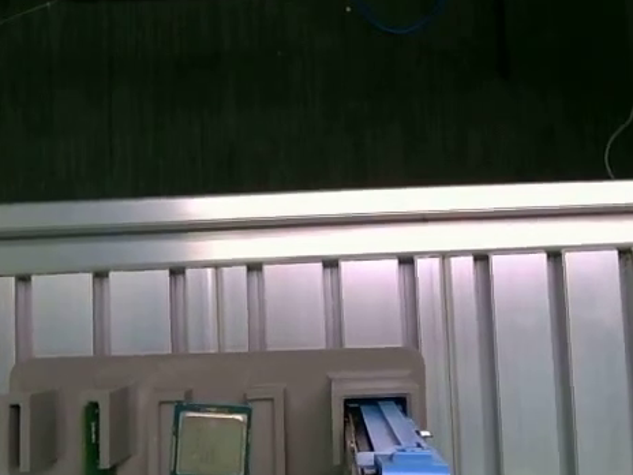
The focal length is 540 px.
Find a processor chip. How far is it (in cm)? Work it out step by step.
Location: (210, 444)
Opposite edges: (172, 442), (248, 446)
Apparent size = √((248 − 172)² + (446 − 442)²) = 76 px
Physical size ≈ 3.6 cm
Depth = focal length × physical size / apparent size = 540 × 3.6 / 76 = 25.6 cm
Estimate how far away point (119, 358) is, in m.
0.269
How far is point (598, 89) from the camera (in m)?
1.158
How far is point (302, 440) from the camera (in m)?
0.270
